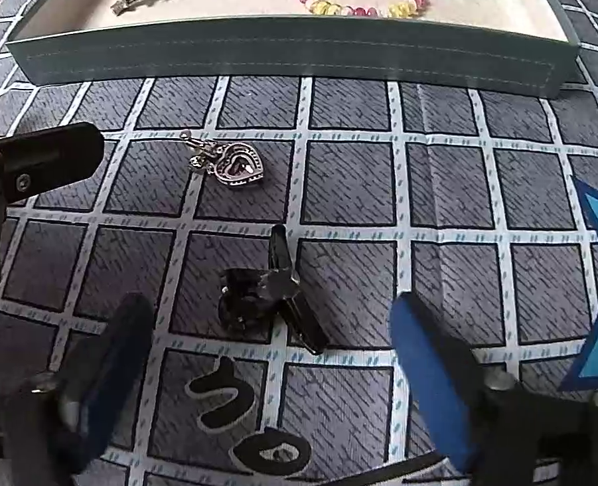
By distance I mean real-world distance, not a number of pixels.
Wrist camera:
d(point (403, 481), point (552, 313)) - 7.6 centimeters.
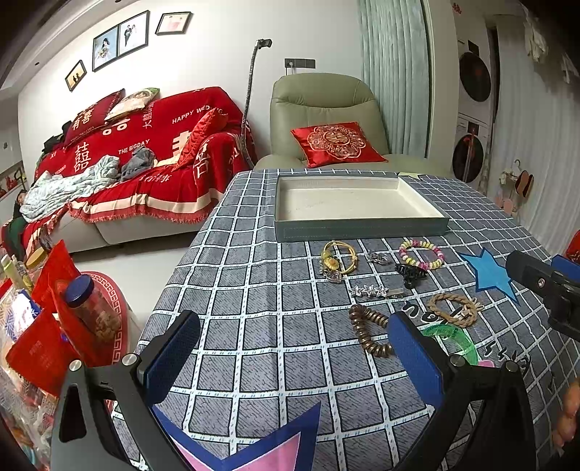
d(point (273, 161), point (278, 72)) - 116.9 centimeters.
